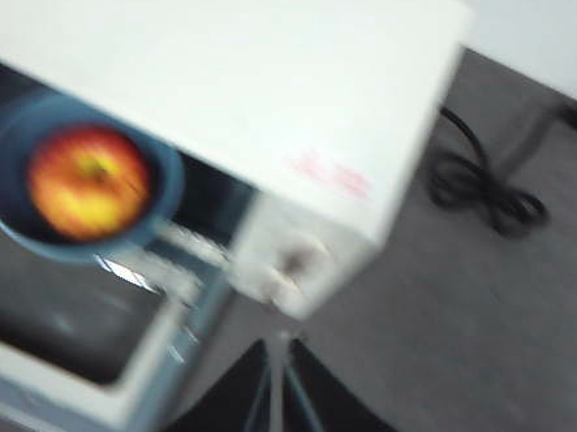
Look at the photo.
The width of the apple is 0.07 meters.
